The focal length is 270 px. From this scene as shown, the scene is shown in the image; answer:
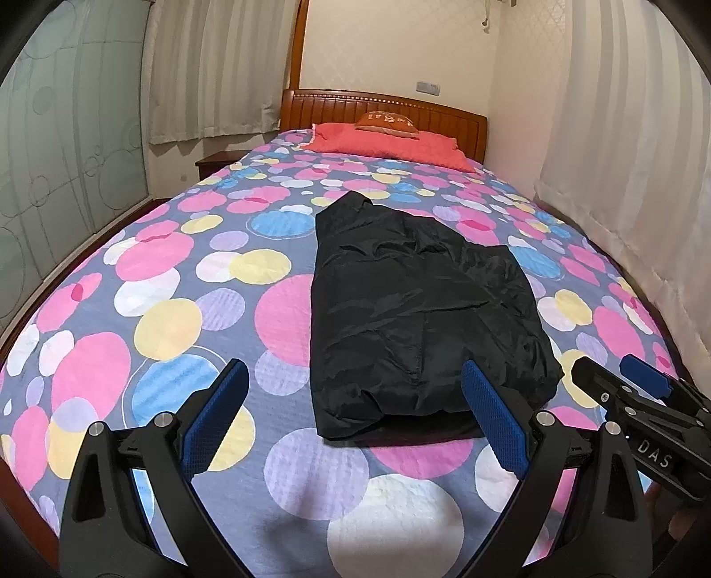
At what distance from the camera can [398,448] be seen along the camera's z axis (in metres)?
0.214

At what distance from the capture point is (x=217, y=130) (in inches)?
62.87

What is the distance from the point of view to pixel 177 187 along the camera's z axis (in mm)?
1960

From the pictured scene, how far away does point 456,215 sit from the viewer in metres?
0.692

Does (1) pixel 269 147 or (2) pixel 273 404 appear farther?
(1) pixel 269 147

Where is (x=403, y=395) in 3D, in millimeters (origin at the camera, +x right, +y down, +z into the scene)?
(33, 75, 178)

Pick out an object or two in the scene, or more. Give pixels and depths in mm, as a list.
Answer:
- black jacket [422, 307]: 229 mm
- spotted bedspread [156, 276]: 365 mm

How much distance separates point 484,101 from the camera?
4.882 ft

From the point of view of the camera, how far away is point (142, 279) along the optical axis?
1.159 ft

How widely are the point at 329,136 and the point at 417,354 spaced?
5.153 ft

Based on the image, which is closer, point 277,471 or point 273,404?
point 277,471

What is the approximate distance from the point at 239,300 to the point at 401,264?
0.220 m

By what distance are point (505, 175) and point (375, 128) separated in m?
0.824

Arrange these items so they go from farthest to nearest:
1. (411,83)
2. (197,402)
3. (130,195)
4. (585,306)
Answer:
(130,195) > (411,83) > (585,306) > (197,402)

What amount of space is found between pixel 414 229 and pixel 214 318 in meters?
0.279

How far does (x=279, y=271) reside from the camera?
41.5 cm

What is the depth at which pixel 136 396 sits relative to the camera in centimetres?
20.7

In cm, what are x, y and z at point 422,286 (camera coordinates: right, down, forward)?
(6.2, 0.0, 25.0)
